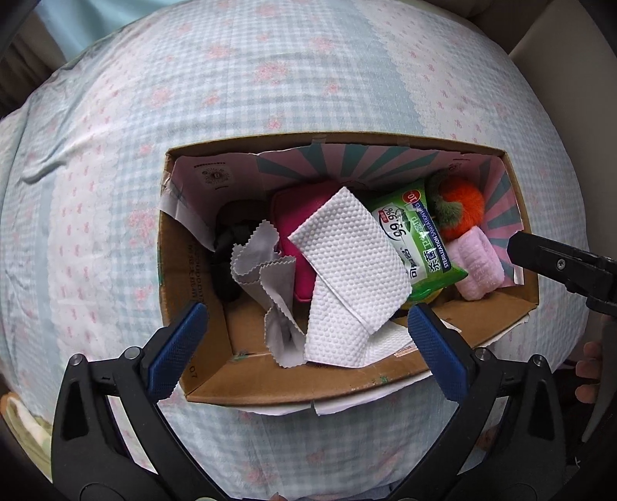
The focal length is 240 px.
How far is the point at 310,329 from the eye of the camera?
154mm

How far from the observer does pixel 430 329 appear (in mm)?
87

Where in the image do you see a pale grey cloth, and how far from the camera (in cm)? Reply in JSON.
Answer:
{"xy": [266, 270], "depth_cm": 15.5}

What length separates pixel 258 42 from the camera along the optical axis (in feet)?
0.925

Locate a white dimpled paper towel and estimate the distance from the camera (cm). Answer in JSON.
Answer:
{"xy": [347, 278], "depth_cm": 16.7}

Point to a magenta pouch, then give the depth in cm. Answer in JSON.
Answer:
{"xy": [297, 216], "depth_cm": 19.1}

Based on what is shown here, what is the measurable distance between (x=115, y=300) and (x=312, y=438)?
0.281m

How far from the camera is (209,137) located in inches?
9.82

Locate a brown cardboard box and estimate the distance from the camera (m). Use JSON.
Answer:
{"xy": [293, 385], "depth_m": 0.130}

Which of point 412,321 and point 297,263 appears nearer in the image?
point 412,321

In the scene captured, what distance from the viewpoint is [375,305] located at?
0.160 meters

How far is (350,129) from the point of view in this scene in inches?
10.48

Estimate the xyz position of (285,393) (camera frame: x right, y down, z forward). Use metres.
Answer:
(-0.014, 0.096, 0.122)

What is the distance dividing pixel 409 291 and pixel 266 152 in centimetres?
14.6

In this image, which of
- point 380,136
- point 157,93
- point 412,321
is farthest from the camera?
point 157,93

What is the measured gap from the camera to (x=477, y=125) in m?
0.292

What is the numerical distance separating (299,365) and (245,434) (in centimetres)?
14.4

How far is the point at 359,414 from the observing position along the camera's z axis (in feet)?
0.678

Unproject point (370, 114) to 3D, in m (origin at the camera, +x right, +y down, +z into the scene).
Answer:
(0.080, -0.158, 0.273)

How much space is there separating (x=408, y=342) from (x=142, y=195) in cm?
31.3

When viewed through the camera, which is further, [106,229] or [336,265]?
[106,229]
